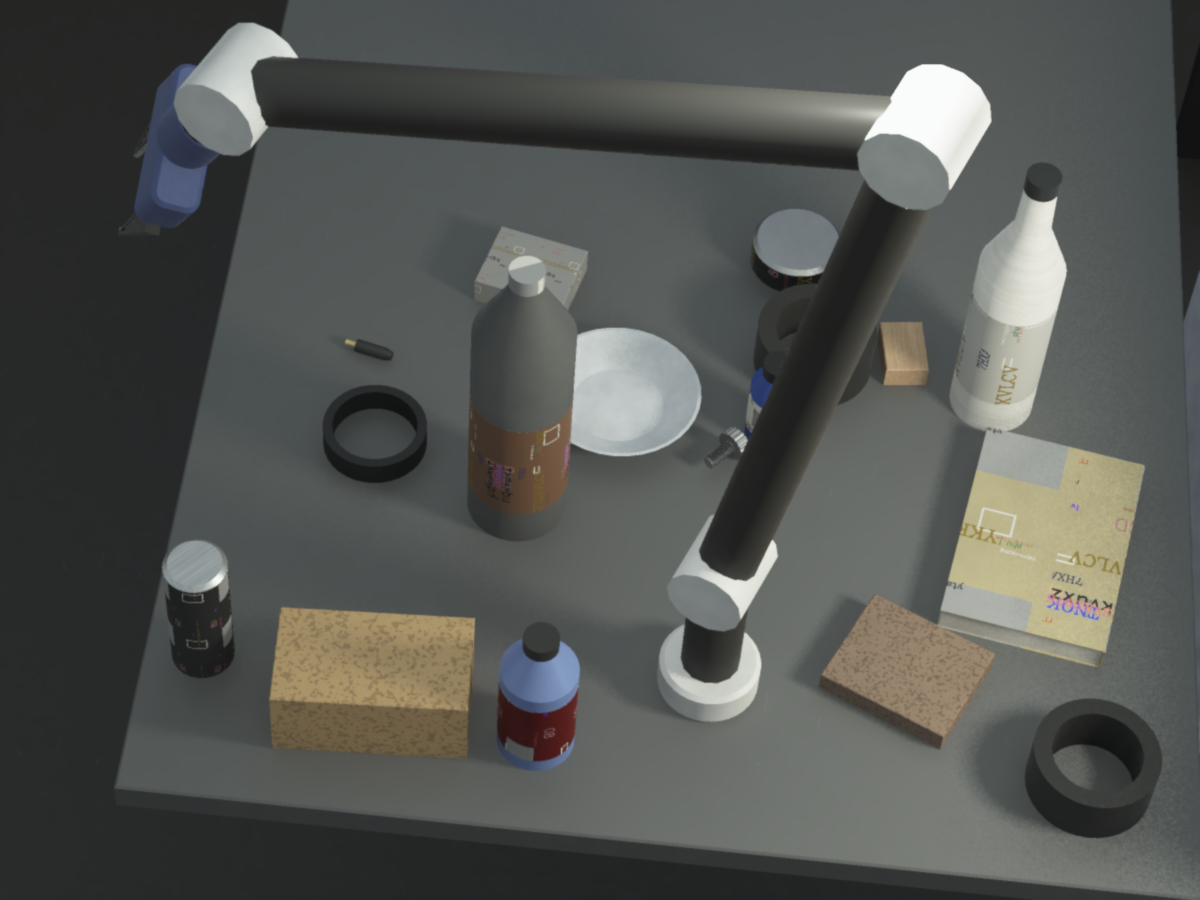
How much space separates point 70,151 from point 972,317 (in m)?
1.730

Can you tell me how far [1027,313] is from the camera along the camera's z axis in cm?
263.4

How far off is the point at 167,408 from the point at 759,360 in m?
1.217

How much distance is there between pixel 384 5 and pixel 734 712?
35.67 inches

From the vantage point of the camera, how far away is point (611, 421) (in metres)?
2.746

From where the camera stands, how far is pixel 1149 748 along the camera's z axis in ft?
8.224

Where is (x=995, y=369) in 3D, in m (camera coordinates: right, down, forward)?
(0.351, -0.072, 2.697)

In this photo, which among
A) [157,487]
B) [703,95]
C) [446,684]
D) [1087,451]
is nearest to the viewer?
[703,95]

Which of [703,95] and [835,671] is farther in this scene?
[835,671]

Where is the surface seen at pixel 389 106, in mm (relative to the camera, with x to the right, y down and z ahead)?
(-146, -239, 2109)

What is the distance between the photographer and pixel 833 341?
7.042 feet

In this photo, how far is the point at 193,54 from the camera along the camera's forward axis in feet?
13.652

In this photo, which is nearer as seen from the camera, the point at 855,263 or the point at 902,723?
the point at 855,263

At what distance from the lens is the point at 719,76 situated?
3028mm

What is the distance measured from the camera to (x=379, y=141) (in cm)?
295.1

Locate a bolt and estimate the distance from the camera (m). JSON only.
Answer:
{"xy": [728, 447], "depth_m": 2.716}

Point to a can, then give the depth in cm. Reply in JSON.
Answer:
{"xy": [199, 608], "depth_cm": 247.4}

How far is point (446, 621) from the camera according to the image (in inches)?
99.12

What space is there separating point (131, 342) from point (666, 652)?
147.3 centimetres
